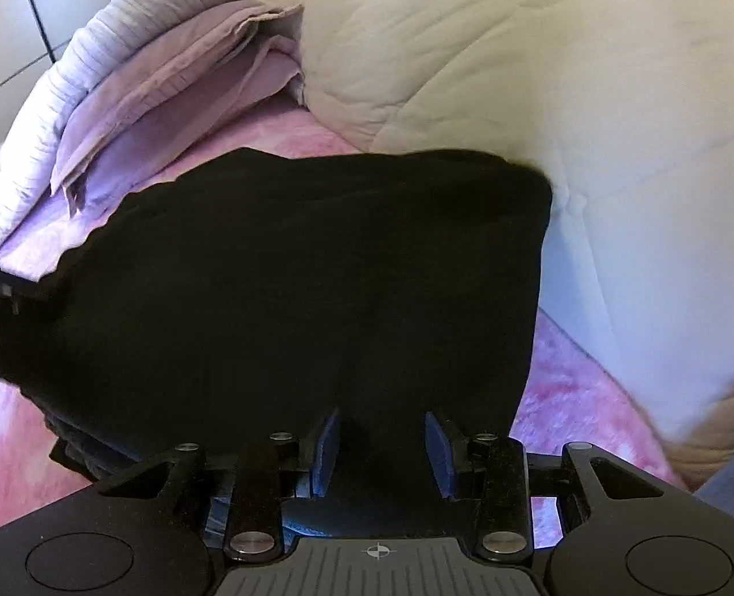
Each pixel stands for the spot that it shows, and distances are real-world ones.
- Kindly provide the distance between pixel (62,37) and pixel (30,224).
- I'd say 58.9 inches.
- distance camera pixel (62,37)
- About 52.1 inches from the camera.
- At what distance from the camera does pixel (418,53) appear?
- About 14.3 inches.
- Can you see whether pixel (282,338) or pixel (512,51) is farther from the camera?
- That would be pixel (512,51).
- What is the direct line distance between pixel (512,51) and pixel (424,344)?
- They're about 10.0 inches apart.
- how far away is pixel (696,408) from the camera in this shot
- Close to 8.6 inches.
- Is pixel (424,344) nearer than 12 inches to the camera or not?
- yes
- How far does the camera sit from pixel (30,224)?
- It's 25.0 inches away.
